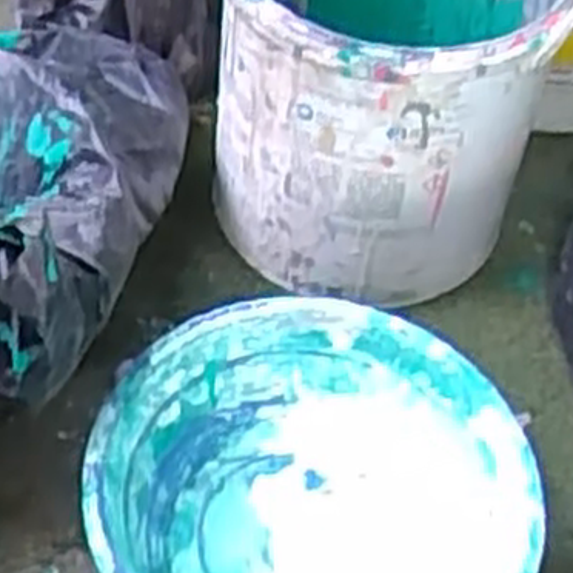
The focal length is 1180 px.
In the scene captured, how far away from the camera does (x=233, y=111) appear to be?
0.64 meters

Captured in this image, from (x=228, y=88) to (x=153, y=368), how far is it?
0.528 ft

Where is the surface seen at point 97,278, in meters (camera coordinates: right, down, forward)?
(-0.084, -0.004, 0.521)

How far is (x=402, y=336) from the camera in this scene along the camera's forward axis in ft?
1.97

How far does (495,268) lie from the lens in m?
0.71

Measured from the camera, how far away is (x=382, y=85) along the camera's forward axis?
0.56 m

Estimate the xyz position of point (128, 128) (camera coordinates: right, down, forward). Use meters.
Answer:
(-0.082, -0.082, 0.608)

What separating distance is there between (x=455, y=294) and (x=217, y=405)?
176 millimetres

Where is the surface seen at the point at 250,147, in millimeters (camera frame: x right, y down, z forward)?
(-20, -76, 639)

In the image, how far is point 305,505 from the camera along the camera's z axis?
1.991ft

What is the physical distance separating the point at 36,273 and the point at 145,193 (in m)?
0.14

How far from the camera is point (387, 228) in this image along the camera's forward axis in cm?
63.6

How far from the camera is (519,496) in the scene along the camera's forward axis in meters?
0.55

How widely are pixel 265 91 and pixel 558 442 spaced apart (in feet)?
0.79

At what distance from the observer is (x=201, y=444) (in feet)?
2.02

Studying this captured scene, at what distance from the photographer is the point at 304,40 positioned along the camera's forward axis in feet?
1.81
